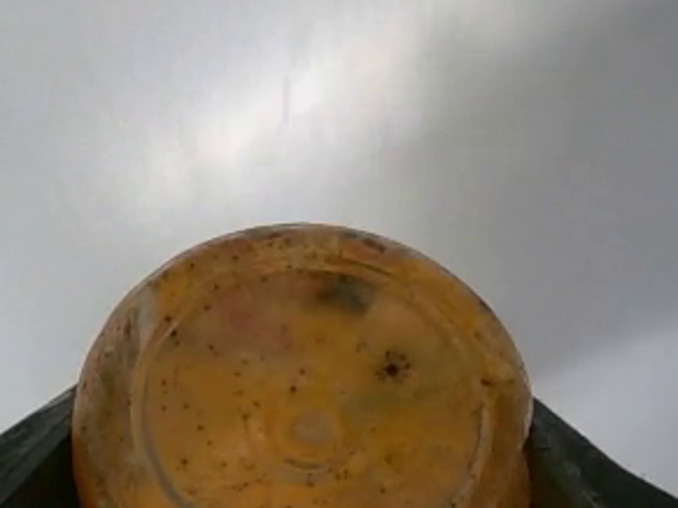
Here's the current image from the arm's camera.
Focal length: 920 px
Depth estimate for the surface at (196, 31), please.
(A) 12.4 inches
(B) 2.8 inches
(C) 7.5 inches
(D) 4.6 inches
A
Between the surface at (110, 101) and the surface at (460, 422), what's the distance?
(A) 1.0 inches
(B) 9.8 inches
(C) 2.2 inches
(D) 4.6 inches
B
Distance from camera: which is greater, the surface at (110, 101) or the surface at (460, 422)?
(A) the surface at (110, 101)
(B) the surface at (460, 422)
A
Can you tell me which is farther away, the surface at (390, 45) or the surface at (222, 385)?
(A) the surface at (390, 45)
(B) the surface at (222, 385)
A
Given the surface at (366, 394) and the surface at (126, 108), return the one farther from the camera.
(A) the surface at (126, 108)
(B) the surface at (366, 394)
A
